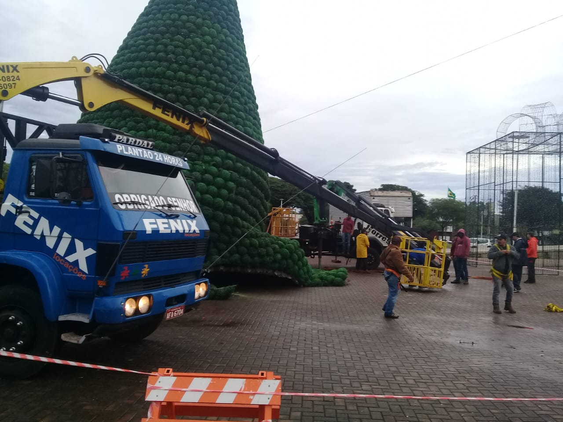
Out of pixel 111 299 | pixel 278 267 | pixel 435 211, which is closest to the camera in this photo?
pixel 111 299

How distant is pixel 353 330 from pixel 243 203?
14.6ft

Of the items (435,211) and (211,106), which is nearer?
(211,106)

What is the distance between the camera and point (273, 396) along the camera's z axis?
9.78ft

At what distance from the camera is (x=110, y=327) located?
4.39 meters

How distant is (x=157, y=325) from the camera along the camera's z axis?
5.93 m

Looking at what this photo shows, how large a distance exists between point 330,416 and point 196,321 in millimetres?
4025

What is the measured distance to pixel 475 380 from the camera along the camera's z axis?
16.6 ft

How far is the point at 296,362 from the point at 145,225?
256 cm

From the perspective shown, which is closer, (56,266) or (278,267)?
(56,266)

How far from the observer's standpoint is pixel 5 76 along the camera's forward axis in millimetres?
5992

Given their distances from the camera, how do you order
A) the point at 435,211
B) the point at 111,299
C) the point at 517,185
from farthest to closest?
1. the point at 435,211
2. the point at 517,185
3. the point at 111,299

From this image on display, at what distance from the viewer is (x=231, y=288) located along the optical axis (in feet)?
31.8

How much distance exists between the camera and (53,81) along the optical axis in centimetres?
641

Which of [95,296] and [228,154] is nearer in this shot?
[95,296]

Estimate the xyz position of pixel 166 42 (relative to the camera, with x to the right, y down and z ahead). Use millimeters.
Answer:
(-2983, -4363, 11227)

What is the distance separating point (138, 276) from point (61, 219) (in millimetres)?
1025

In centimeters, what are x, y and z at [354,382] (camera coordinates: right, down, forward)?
(82, 193, 486)

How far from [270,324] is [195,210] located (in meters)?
2.79

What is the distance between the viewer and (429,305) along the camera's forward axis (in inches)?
381

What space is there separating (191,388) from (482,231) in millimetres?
18567

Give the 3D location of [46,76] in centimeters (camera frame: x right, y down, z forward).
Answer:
(-342, -196, 632)

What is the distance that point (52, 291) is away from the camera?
4.45 m
